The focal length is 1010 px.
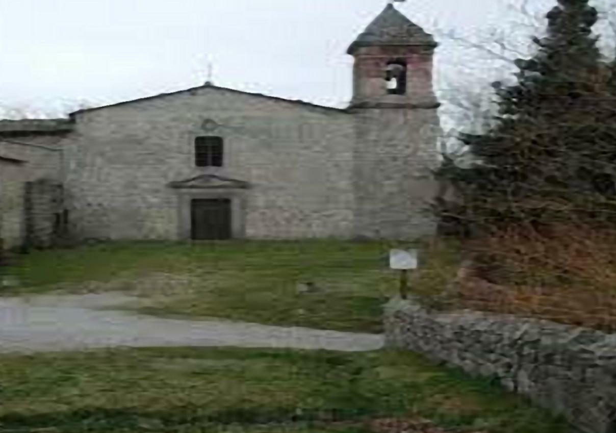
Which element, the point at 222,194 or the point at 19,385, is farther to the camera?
the point at 222,194

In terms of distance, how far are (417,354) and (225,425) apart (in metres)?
3.57

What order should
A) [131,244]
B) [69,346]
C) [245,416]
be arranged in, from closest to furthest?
[245,416], [69,346], [131,244]

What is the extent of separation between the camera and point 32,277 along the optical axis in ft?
8.48

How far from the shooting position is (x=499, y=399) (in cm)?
641

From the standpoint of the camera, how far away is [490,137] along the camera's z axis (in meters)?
9.96

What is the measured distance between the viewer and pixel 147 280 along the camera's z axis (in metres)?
9.21

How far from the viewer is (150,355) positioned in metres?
7.45

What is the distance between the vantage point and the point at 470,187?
35.2 feet

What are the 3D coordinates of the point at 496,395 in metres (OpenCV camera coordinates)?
(1.21, 1.15, 6.51)

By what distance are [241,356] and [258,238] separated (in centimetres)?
1800

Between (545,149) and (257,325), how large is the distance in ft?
12.6

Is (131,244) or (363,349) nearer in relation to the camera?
(363,349)

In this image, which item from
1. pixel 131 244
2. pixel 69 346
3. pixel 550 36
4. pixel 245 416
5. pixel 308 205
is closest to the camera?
pixel 245 416

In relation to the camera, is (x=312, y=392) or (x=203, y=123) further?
(x=203, y=123)

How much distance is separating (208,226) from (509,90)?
18.0 metres

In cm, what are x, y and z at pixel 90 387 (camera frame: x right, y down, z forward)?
(-130, 102, 604)

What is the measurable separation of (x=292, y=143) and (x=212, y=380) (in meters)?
21.3

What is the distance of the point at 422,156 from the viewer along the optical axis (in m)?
19.5

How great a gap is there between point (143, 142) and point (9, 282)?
995 inches

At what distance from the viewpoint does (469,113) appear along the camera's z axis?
9974 millimetres

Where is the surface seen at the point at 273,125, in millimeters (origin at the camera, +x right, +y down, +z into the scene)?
(-948, -2476, 27500)

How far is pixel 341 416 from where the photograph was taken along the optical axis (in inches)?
221
